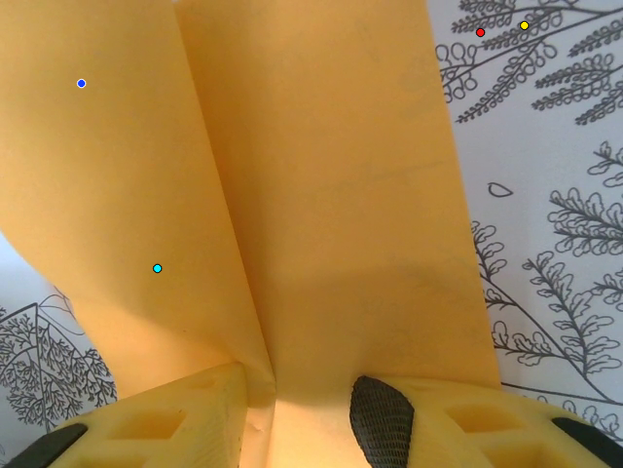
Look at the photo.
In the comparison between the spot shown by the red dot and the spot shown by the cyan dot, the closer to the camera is the spot shown by the red dot.
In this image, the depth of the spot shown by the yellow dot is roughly 6 centimetres.
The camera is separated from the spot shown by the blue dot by 8 centimetres.
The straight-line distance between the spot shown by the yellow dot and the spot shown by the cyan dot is 9 centimetres.
